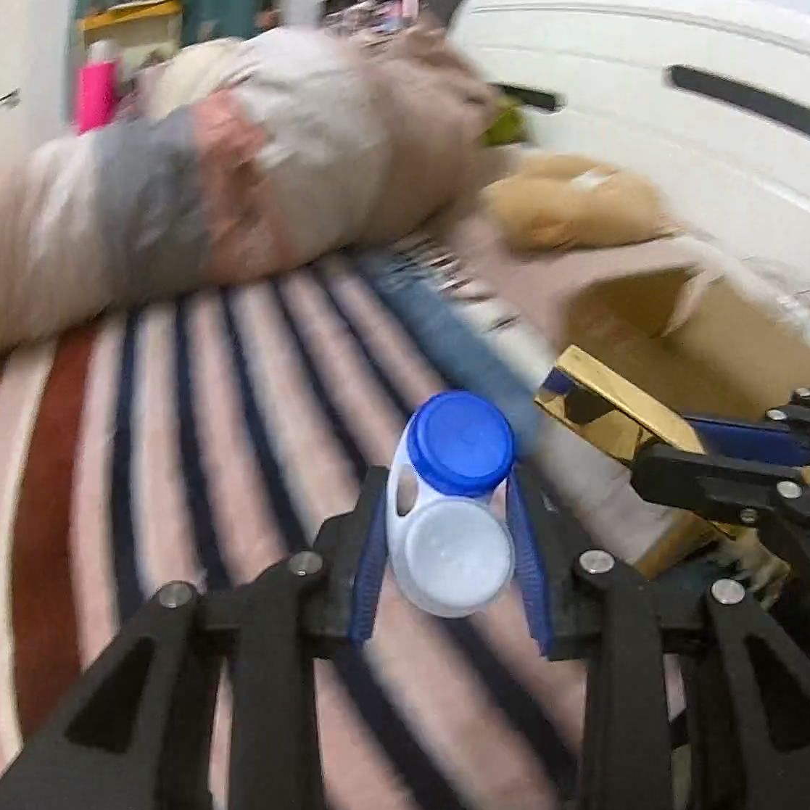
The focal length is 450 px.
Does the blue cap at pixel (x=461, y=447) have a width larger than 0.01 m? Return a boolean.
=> true
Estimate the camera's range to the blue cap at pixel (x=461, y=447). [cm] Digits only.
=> 12.0
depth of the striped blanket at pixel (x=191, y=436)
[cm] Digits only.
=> 34.7
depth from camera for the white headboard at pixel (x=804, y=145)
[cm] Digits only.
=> 50.7
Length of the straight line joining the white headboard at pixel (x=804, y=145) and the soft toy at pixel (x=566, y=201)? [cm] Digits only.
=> 47.1
